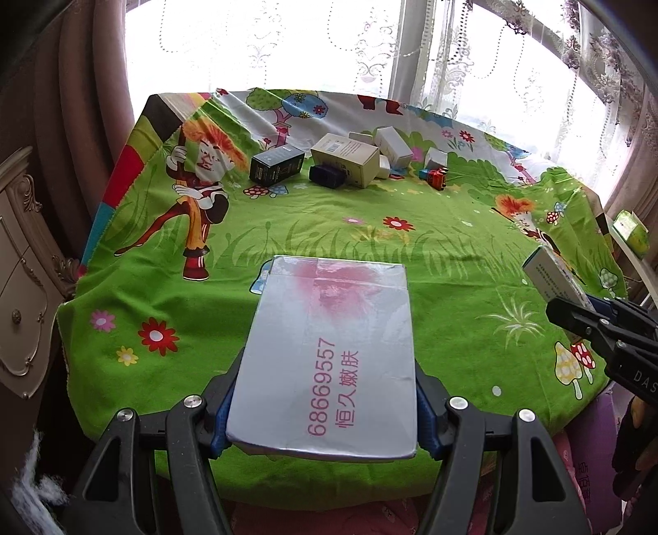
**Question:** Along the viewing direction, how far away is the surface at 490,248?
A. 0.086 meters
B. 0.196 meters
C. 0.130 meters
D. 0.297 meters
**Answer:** D

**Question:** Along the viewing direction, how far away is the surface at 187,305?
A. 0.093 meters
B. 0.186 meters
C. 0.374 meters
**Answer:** B

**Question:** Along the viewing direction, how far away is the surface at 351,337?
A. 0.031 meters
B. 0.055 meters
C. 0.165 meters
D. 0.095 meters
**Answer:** D

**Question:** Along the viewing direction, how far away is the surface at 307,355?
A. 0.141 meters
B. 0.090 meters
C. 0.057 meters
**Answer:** B

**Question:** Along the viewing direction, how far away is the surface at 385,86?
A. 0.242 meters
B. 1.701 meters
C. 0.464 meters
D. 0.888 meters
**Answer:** C

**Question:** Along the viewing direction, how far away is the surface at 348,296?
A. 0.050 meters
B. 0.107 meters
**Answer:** B

